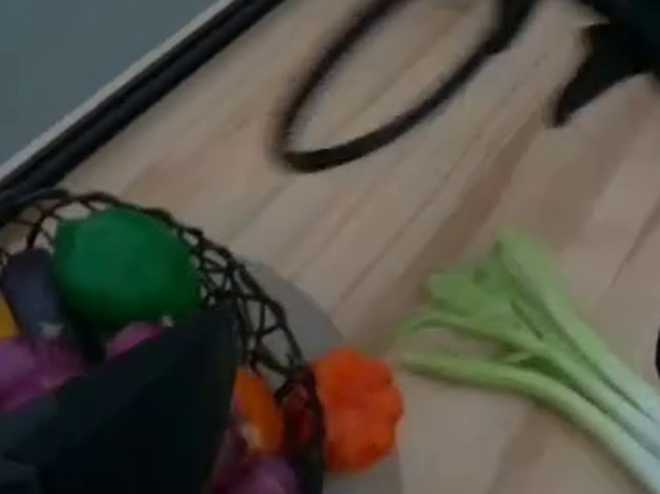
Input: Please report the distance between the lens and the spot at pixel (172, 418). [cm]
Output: 8.3 cm
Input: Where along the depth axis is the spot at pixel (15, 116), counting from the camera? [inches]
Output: 56.5 in
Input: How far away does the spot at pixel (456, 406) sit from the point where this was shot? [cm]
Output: 48.1 cm
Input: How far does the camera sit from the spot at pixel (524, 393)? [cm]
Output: 48.9 cm
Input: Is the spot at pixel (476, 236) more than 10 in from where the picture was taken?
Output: yes
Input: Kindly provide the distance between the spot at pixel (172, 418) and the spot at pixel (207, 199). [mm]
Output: 457 mm
